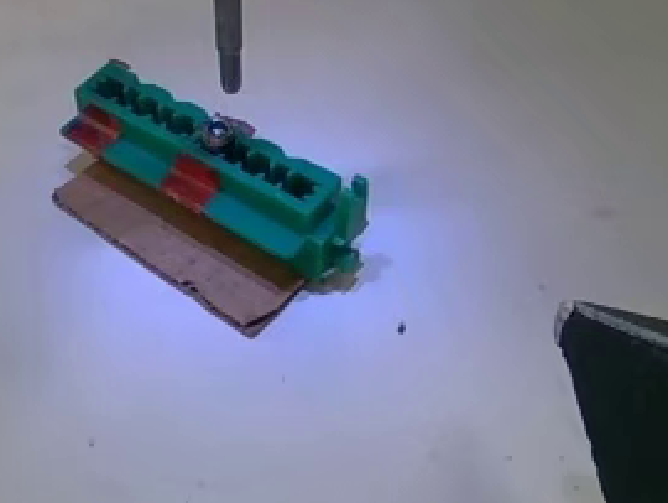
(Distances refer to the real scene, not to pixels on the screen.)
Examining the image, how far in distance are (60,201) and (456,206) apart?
0.062 metres

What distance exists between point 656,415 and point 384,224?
0.067 m

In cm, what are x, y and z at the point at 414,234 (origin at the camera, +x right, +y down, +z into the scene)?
(1.1, -0.3, 15.1)

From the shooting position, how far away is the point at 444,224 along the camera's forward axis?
0.153m

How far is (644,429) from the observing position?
9.3 cm

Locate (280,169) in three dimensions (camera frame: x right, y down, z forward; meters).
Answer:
(-0.008, -0.012, 0.140)

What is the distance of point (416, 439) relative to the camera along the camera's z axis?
0.128 metres

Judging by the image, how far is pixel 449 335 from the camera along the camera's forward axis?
0.458 ft

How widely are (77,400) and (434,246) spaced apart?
0.057 metres

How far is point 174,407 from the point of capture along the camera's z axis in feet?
0.424

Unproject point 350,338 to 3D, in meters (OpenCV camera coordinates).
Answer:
(0.002, 0.012, 0.138)

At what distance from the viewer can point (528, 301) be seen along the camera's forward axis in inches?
5.67

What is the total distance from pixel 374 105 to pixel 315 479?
70 millimetres

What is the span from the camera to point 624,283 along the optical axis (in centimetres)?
14.7

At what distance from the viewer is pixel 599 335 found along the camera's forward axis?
102mm

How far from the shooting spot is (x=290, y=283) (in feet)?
0.467

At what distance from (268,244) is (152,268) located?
0.063ft

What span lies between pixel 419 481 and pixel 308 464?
0.046 feet
